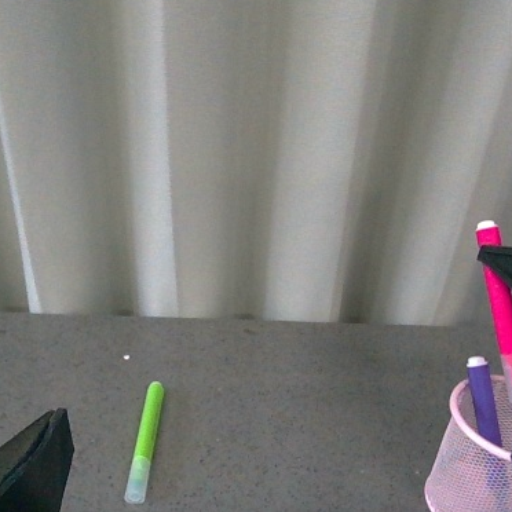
In the image, to point at the lime green marker near (138, 478), up or down for the end effector? -> down
sideways offset the pink pen near (508, 337) vs gripper
Measure in centimetres. -> right: 16.5
Q: how far are the fingertips from the purple pen near (478, 368) (centimetres)? -> 33.7
What advance is still needed to bring the fingertips level with the lime green marker near (138, 478) (centimetres)? -> 23.3
From the jaws, how far left or right is the lime green marker near (138, 478) (centimetres)? -> left: 8.7
Approach-axis distance from fingertips to the pink pen near (508, 337), please. Measure in centimetres. -> 22.0
